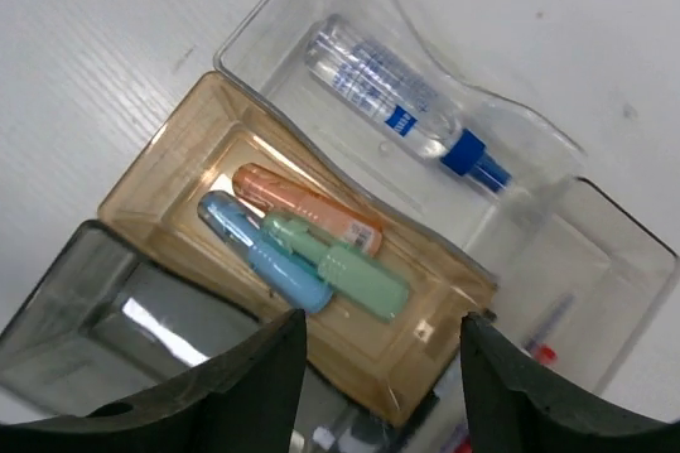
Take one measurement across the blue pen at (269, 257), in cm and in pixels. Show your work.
Real size ≈ 8.7 cm
Edges: (203, 196), (323, 307)
Size in pixels = √((323 - 203)² + (307 - 196)²) = 163 px
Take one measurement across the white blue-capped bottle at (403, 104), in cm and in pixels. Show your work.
Real size ≈ 12.9 cm
Edges: (313, 33), (505, 184)
Size in pixels = √((505 - 313)² + (184 - 33)²) = 244 px
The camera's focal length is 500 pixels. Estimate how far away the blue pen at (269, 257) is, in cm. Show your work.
Distance from the camera = focal length · real size / size in pixels = 500 · 8.7 / 163 = 26.7 cm
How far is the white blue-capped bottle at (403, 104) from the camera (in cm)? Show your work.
Distance from the camera = focal length · real size / size in pixels = 500 · 12.9 / 244 = 26.4 cm
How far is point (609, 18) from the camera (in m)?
0.308
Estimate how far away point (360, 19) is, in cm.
25.0
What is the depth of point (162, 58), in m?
0.266
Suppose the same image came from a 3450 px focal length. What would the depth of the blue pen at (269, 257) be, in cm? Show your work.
Distance from the camera = focal length · real size / size in pixels = 3450 · 8.7 / 163 = 184.1 cm
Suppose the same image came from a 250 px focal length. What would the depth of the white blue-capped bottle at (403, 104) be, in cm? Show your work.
Distance from the camera = focal length · real size / size in pixels = 250 · 12.9 / 244 = 13.2 cm
